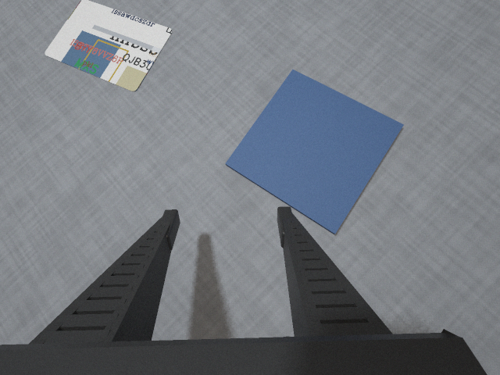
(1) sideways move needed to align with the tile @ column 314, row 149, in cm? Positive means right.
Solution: +4.8
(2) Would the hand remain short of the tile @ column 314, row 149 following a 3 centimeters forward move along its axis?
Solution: yes
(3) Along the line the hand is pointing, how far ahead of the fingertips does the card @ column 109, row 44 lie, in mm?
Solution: 126
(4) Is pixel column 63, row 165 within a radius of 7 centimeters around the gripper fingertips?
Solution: no
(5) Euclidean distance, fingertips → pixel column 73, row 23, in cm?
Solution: 20.2
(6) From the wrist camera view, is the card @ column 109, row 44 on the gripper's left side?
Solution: yes
